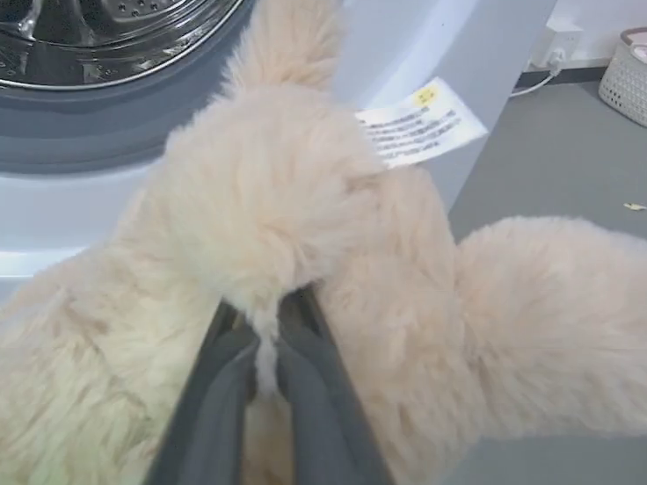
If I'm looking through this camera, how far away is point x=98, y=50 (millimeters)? ~331 millimeters
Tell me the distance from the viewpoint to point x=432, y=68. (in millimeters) ~311 millimeters
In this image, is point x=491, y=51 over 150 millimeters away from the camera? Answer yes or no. yes
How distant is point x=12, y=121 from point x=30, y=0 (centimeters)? ~10.3 centimeters
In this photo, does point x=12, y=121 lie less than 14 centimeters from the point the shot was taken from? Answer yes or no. no
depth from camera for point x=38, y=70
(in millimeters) ~313 millimeters
